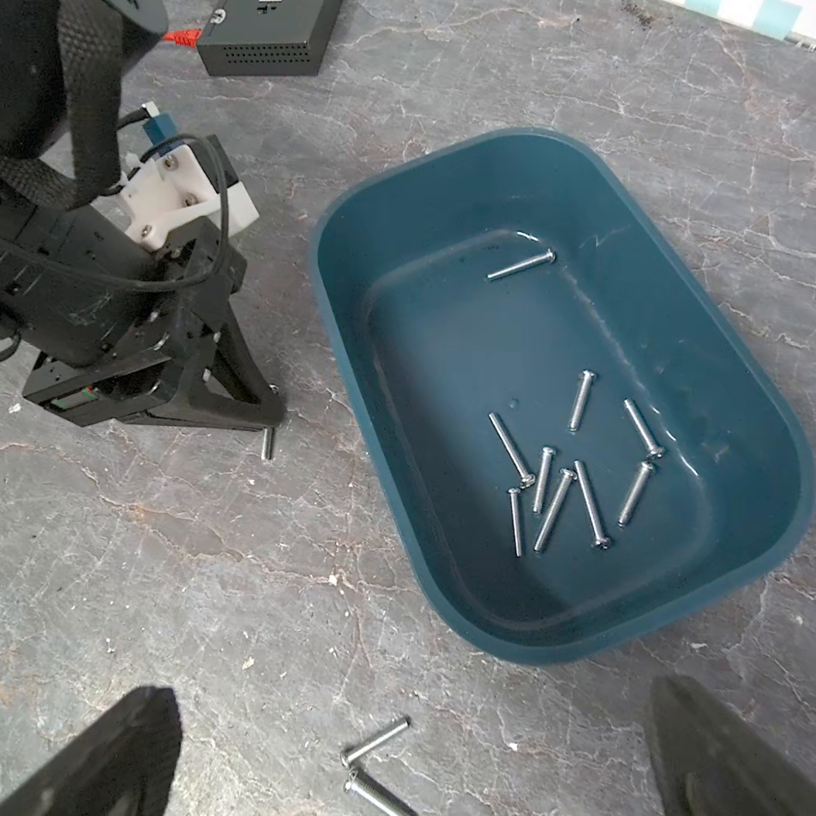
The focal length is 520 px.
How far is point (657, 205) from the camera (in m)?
0.350
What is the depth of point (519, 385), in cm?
30.2
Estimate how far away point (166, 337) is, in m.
0.203
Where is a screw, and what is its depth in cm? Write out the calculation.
Location: (647, 468)
Edge pixels: (618, 525), (650, 461)
Size in pixels = √((650 - 618)² + (525 - 461)²) = 72 px
Real size ≈ 3.6 cm
Distance = focal length · real size / size in pixels = 520 · 3.6 / 72 = 26.0 cm
